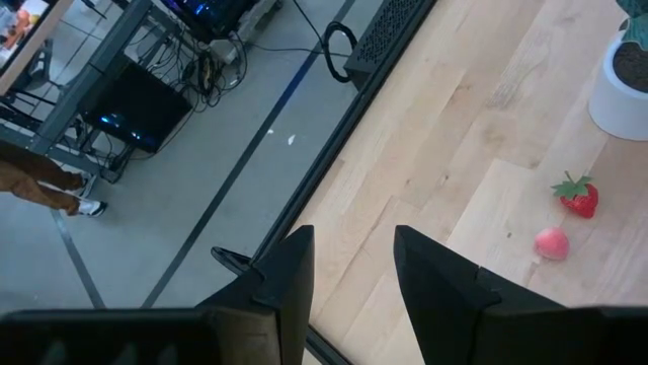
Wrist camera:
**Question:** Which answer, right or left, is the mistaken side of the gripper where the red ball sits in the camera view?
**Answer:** Left.

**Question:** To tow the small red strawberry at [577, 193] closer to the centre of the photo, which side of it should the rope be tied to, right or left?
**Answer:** Left.

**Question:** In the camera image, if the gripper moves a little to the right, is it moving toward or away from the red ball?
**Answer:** Toward.

